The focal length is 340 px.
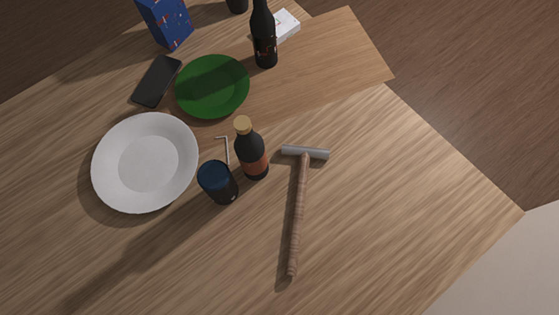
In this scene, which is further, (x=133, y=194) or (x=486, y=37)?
(x=486, y=37)

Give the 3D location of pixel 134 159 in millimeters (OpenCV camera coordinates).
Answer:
(-347, 4, 817)

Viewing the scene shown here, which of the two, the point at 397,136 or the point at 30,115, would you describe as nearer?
the point at 397,136

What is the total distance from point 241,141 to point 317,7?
1.42 meters

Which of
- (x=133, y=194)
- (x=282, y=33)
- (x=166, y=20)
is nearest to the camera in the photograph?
(x=133, y=194)

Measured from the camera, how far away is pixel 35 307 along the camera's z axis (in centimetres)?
70.5

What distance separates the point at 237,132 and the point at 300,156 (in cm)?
23.0

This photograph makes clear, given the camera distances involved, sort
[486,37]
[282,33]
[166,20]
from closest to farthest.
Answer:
[166,20]
[282,33]
[486,37]

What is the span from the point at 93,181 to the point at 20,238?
7.84 inches

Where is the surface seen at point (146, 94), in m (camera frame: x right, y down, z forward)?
(-0.343, -0.163, 0.879)

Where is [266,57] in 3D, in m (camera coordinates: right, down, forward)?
(-0.032, -0.250, 0.858)

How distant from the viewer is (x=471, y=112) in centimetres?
152.6

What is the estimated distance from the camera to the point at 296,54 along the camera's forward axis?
0.92m

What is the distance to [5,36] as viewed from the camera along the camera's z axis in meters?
1.80

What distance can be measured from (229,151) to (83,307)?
44.4 centimetres

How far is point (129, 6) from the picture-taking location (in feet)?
6.06

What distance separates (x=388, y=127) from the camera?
82.4 centimetres

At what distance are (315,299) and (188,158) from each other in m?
0.42

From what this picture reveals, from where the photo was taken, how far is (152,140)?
832 millimetres

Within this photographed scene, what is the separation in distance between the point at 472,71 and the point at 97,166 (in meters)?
1.61

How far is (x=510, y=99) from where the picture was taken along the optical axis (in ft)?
5.06

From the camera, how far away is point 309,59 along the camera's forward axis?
90.7cm

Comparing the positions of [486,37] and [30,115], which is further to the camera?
[486,37]
